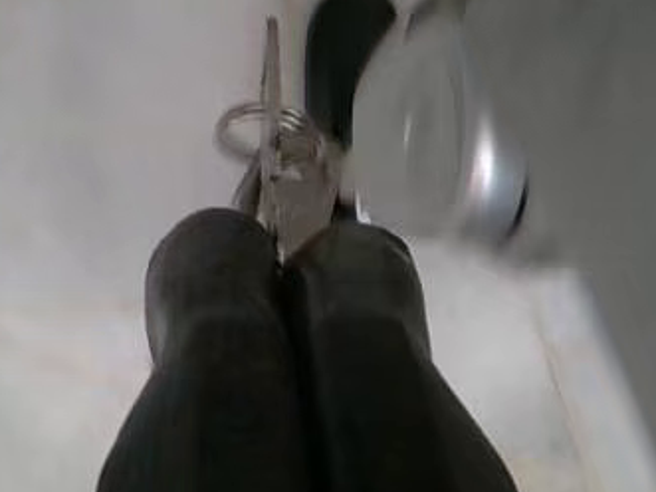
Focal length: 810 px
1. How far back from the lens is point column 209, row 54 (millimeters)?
579
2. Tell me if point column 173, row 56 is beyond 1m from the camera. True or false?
false
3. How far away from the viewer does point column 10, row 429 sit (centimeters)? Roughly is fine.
64
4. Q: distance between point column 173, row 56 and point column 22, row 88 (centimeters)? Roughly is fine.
12
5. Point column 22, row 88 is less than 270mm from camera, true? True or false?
false
